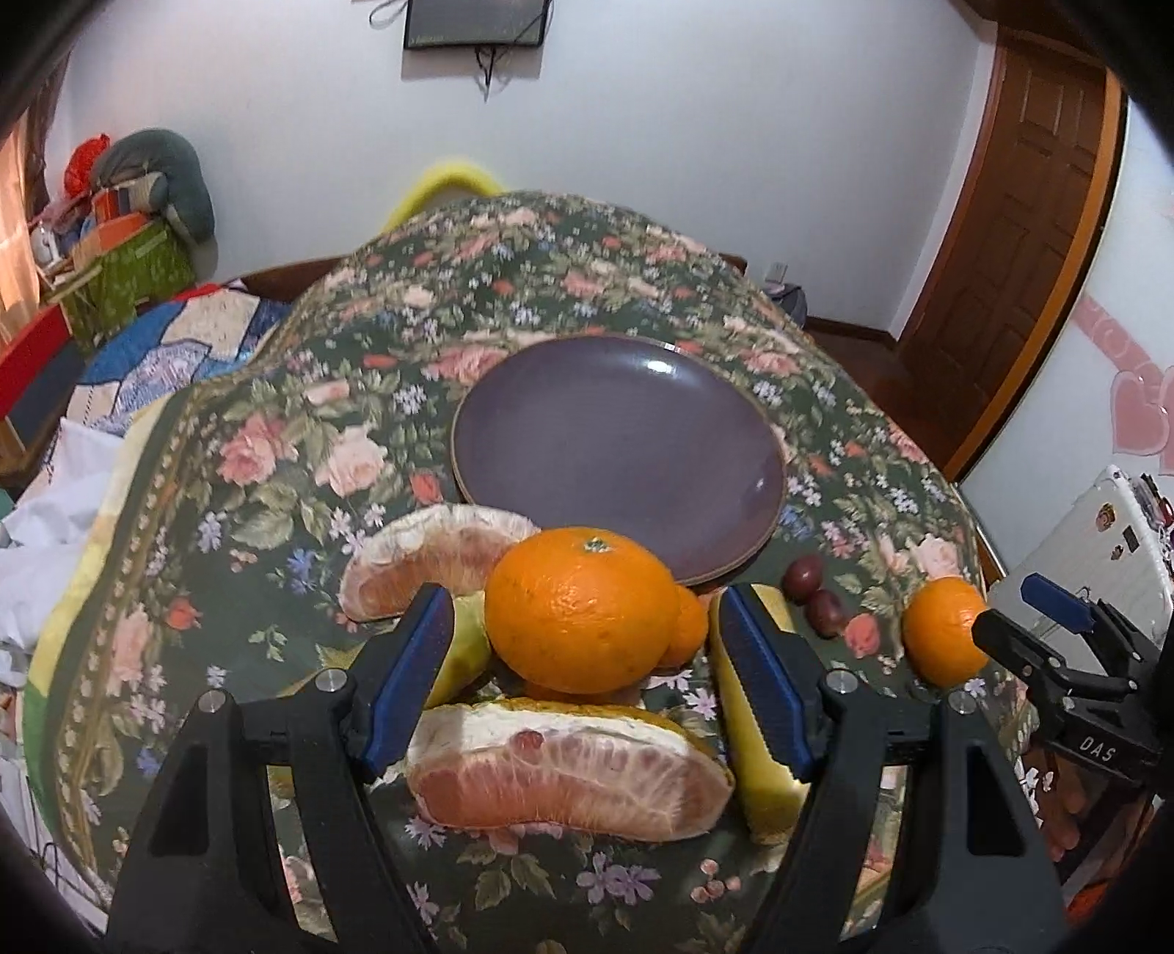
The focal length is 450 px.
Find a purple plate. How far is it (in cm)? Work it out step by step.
Location: (615, 448)
Edge pixels: (473, 387), (784, 507)
Size in the image = sqrt((784 - 473)^2 + (507 - 387)^2) = 333 px
Physical size: about 19.4 cm
Depth = focal length * physical size / size in the image = 450 * 19.4 / 333 = 26.2 cm
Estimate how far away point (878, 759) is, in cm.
4.8
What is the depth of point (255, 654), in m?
0.14
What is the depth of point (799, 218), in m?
1.42
